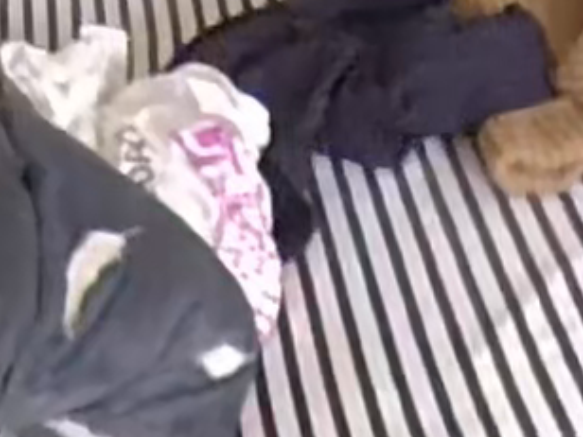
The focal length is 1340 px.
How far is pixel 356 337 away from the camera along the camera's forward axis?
790mm

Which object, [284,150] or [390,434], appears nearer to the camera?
[390,434]

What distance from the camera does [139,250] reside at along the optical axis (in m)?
0.73

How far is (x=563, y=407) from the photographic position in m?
0.73

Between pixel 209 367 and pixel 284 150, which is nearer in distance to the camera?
pixel 209 367

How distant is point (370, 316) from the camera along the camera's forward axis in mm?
802

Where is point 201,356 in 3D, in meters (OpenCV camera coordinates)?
(-0.047, 0.073, 0.707)

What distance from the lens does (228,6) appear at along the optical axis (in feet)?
3.55

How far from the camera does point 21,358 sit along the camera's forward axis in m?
0.67

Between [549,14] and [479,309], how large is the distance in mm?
248

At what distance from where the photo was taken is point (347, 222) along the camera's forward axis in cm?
87.0

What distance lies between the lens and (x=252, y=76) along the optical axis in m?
0.90

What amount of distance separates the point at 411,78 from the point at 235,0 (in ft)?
0.84

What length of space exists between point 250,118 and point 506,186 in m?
0.17

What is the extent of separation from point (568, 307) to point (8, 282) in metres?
0.32

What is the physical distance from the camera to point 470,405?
2.423 feet

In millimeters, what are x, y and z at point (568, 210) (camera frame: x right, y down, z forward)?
(177, -5, 850)

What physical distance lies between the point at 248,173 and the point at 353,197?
88 millimetres

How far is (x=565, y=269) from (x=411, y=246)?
97 millimetres

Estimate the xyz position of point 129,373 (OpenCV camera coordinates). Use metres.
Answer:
(-0.083, 0.080, 0.694)
